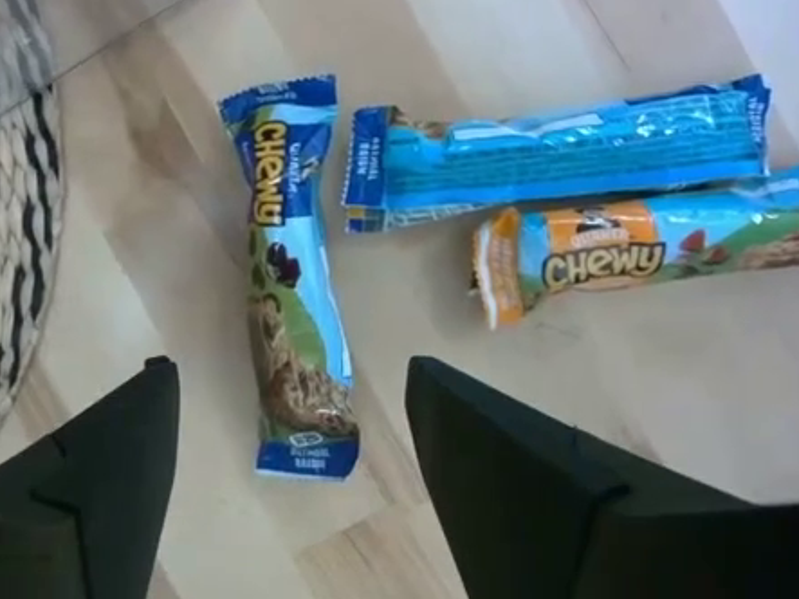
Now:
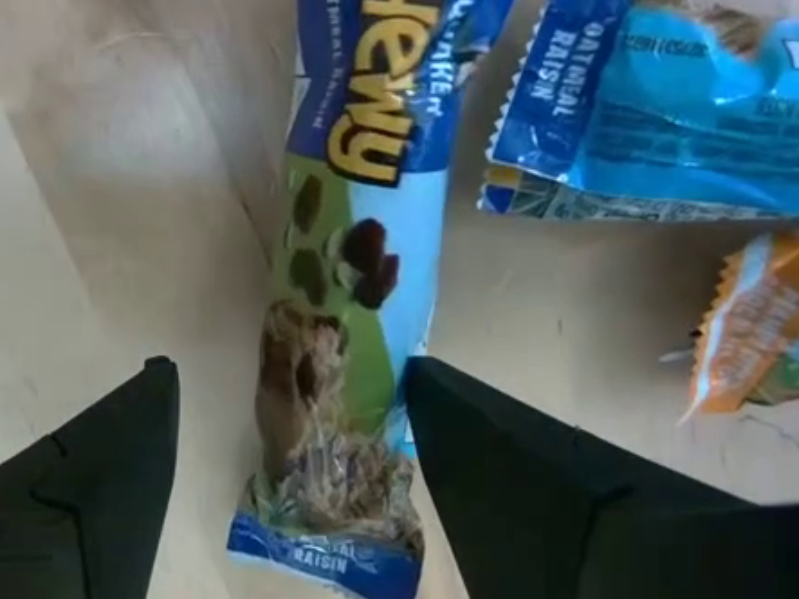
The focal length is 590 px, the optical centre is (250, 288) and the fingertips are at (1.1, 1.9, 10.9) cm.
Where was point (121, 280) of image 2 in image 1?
[171, 313]
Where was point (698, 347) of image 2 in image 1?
[478, 280]
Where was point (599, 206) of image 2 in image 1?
[404, 218]
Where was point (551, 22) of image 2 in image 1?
[357, 140]
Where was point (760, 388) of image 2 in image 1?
[524, 299]
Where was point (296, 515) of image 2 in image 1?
[281, 418]
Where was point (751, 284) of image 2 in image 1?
[487, 240]
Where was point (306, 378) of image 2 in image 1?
[266, 329]
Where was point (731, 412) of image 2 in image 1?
[521, 319]
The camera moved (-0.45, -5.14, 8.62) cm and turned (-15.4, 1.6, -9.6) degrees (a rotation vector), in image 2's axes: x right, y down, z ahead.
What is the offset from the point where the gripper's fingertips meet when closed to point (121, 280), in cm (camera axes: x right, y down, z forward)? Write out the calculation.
Same point in image 1: (171, 313)
Lens distortion: small
Corrected for the turn = (171, 313) rotated by (15.4, -1.6, 9.6) degrees = (162, 137)
Shift in y = 137 - 280 = -143 px
Pixels from centre = 137 - 288 = -151 px
Depth = (focal length * move down - pixels from centre * move ahead) / shift = (590 * (-5.14) - (-151) * 8.62) / (-143) = (-3032.6 - (-1301.62)) / (-143) = -1730.98 / (-143) = 12.1 cm
Right of the camera = (x - centre x) * depth / focal length = (121 - 250) * 12.1 / 590 = -2.6 cm
Down from the camera = (y - centre y) * depth / focal length = (280 - 288) * 12.1 / 590 = -0.2 cm
Offset = (right, down, depth) - fingertips = (-2.6, -0.2, 12.1) - (1.1, 1.9, 10.9) = (-3.7, -2.1, 1.2) cm
Between the fingers? no
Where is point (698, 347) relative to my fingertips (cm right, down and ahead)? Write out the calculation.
Same point in image 1: (478, 280)
Lens distortion: small
Corrected for the turn = (478, 280) rotated by (15.4, -1.6, 9.6) degrees = (478, 157)
Shift in x = 478 - 698 = -220 px
Pixels from centre = 478 - 250 = 228 px
Depth = (focal length * move right - pixels from centre * move ahead) / shift = (590 * (-0.45) - 228 * 8.62) / (-220) = (-265.5 - 1965.36) / (-220) = -2230.86 / (-220) = 10.1 cm
Right of the camera ~ 7.8 cm
Down from the camera ~ 1.0 cm
Offset = (right, down, depth) - fingertips = (7.8, 1.0, 10.1) - (1.1, 1.9, 10.9) = (6.7, -0.9, -0.8) cm
Between the fingers? no
